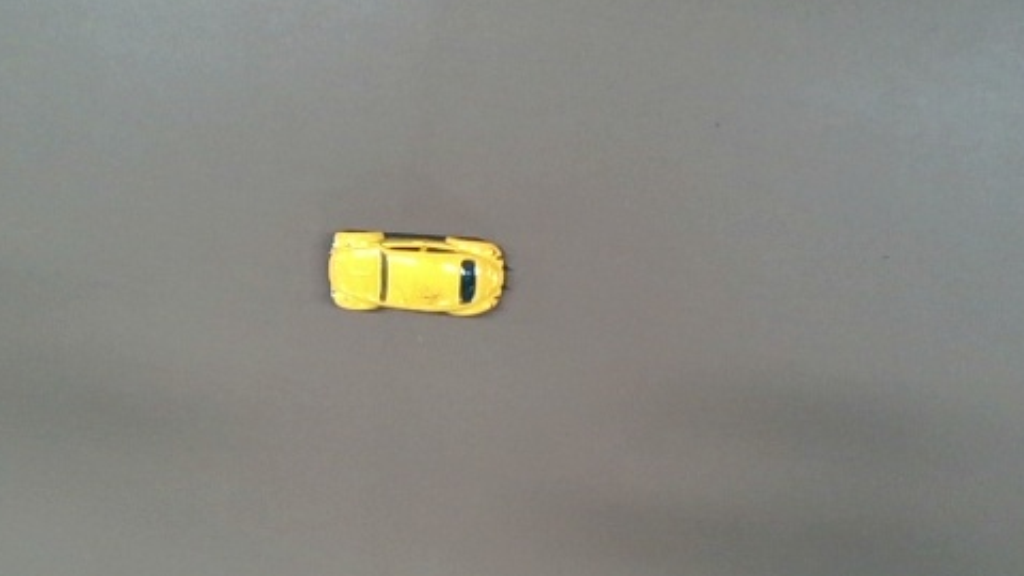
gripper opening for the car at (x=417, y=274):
44 millimeters.
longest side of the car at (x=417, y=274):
107 millimeters.
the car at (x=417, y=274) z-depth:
483 millimeters.
